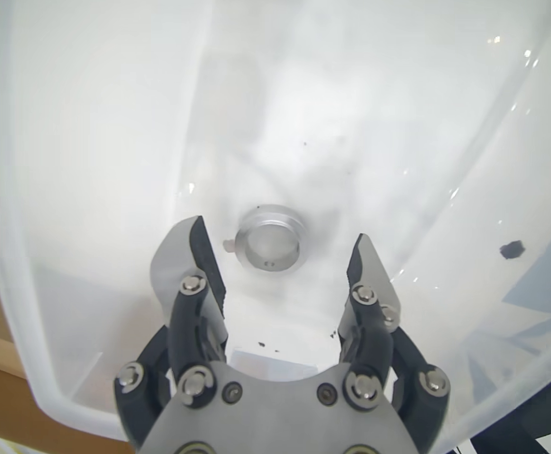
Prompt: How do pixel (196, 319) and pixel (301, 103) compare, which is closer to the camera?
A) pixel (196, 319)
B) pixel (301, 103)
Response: A

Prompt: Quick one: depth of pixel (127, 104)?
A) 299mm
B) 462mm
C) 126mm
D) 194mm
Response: C

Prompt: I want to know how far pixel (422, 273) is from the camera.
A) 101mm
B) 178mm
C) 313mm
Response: B

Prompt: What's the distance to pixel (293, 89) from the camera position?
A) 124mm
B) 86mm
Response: A

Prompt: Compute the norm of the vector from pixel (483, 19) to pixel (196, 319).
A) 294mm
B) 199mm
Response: B

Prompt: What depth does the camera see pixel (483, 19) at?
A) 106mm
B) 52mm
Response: A

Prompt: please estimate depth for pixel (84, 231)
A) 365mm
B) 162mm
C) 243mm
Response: B

